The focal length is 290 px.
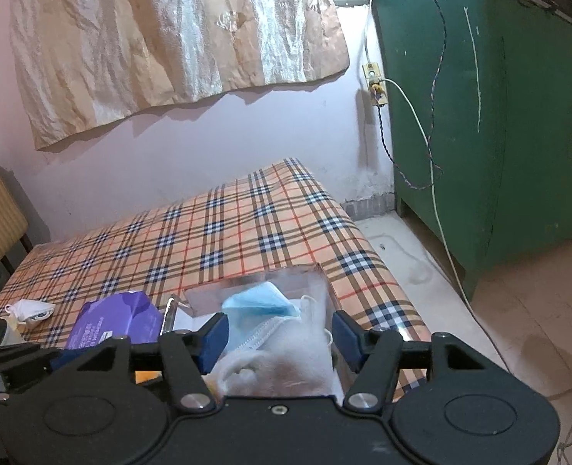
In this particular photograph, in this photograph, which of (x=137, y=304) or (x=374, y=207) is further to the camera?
(x=374, y=207)

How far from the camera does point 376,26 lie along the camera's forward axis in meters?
0.840

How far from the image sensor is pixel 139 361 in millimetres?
79

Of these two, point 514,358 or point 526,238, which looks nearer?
point 514,358

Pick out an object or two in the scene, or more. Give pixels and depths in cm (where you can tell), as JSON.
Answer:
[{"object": "green cabinet", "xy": [470, 133], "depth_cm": 57.5}, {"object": "cotton fluff", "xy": [289, 360]}, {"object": "blue masks", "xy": [258, 306], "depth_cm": 27.2}, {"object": "purple wipes pack", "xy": [120, 322], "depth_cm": 24.4}, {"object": "white mask", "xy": [31, 310]}]

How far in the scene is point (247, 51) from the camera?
85.8 centimetres

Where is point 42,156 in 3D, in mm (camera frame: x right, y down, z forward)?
(-1060, -354, 890)

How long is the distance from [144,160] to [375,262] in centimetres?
98.3

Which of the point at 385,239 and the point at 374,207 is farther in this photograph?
the point at 374,207

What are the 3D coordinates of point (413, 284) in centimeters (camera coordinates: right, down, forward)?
(42.5, 16.6, 88.1)

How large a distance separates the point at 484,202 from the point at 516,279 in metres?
0.405

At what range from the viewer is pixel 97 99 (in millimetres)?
831

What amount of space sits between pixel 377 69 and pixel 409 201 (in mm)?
516

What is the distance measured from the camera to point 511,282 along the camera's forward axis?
2.453 feet

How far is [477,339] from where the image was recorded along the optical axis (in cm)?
63.9

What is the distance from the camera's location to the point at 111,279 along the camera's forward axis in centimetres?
44.2

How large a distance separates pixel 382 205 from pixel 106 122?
3.932 ft

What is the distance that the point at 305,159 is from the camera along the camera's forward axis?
1106mm
